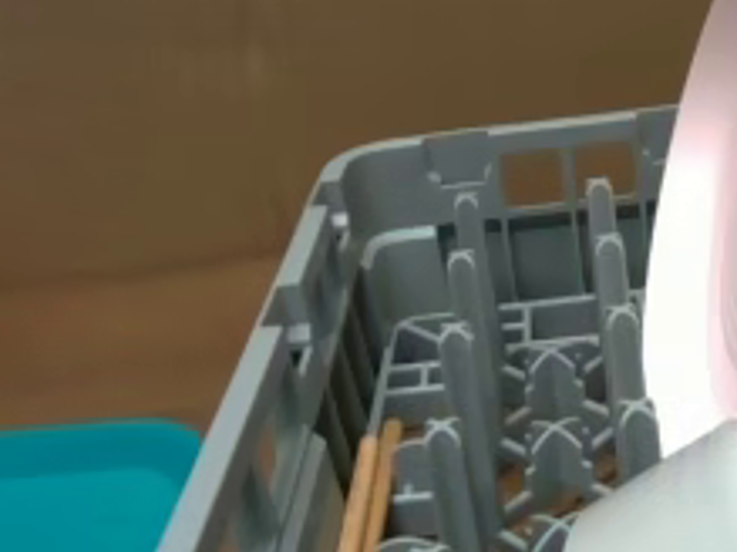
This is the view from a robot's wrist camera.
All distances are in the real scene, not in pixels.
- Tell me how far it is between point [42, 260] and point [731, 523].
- About 55.0 cm.
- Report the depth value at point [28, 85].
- 62.5 cm.
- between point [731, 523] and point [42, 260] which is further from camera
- I'd go with point [42, 260].
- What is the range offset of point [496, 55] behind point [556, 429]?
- I'd say 19.0 cm.
